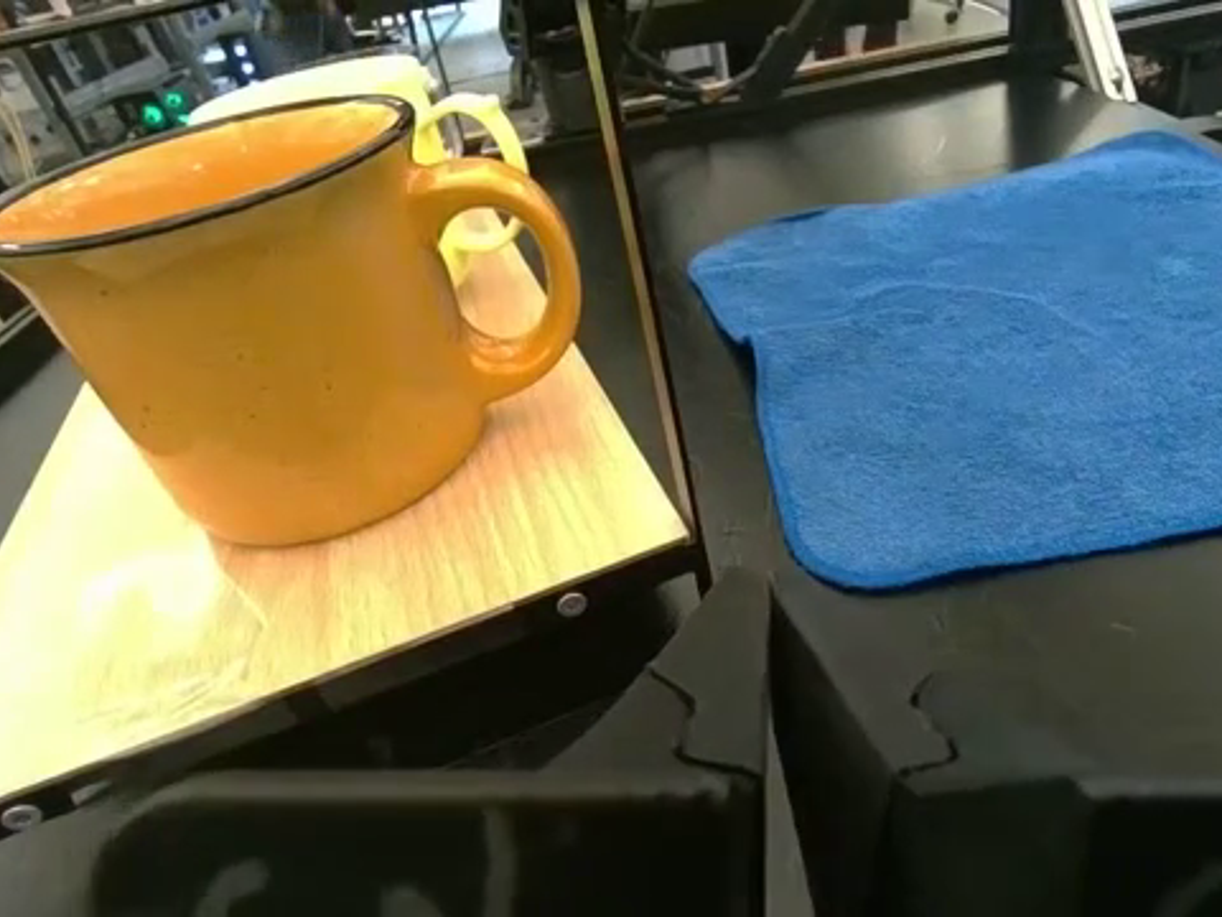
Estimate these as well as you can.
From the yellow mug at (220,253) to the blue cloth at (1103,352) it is 291 mm.
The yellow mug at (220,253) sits 177 mm from the camera.
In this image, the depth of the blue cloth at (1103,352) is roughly 311 mm.
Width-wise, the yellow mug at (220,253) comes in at 101 mm.
